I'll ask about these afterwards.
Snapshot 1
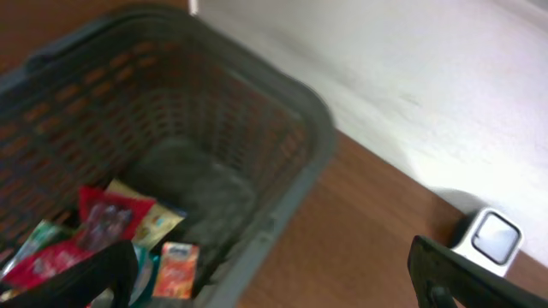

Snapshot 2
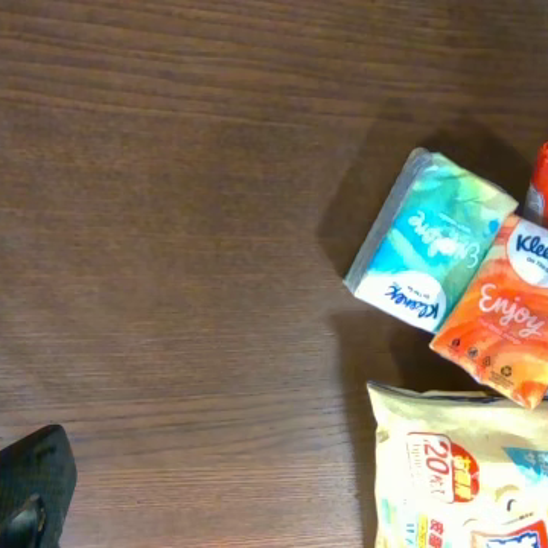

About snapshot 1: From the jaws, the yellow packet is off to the left as seen in the photo.
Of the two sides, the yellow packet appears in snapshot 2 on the right.
